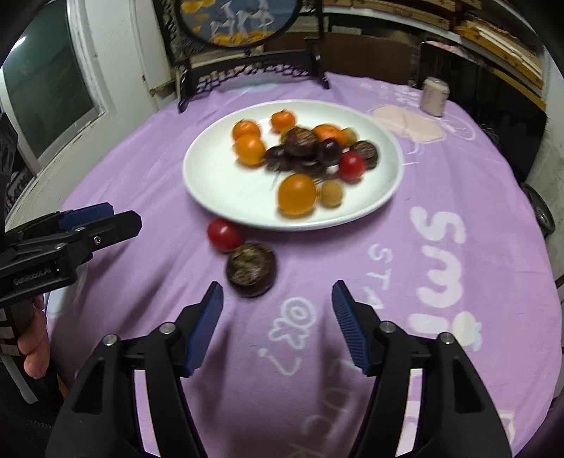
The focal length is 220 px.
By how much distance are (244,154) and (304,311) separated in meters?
0.179

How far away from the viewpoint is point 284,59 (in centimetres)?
44.0

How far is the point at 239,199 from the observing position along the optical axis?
220 millimetres

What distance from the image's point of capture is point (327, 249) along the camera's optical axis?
0.186 m

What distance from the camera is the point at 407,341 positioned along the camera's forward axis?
0.065m

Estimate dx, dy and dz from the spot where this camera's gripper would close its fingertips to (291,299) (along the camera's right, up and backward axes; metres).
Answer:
(0.008, -0.017, -0.032)

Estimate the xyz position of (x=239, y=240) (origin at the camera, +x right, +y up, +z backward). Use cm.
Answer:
(-3.4, -0.9, -18.4)

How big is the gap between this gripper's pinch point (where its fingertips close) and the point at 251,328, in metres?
0.047

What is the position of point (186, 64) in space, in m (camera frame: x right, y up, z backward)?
(-0.241, 0.431, -0.403)

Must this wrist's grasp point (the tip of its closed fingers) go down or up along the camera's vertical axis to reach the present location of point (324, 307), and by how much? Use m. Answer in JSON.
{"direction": "down", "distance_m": 0.022}

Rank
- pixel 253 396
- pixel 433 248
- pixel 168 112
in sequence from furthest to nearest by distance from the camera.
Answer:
pixel 168 112 > pixel 433 248 > pixel 253 396

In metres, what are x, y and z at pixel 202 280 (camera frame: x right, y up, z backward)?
(-0.066, -0.043, -0.176)

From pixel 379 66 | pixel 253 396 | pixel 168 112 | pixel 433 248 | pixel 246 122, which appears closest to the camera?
pixel 253 396

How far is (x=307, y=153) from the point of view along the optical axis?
20.8cm

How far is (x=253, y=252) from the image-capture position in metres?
0.163

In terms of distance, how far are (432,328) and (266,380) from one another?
135 millimetres

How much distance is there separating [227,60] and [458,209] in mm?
587

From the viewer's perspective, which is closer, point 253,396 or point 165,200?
point 253,396

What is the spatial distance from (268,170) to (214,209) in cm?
9.6

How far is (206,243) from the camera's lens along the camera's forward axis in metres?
0.199

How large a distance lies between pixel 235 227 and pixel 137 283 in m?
0.115

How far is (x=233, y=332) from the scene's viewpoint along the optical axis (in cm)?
14.8

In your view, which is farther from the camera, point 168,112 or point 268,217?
point 168,112

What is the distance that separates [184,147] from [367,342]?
35.7 centimetres

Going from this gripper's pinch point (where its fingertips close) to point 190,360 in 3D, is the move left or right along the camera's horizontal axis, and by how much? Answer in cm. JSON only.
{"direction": "left", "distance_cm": 3.3}

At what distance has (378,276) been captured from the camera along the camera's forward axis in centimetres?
16.5

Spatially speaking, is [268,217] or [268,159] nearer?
[268,217]
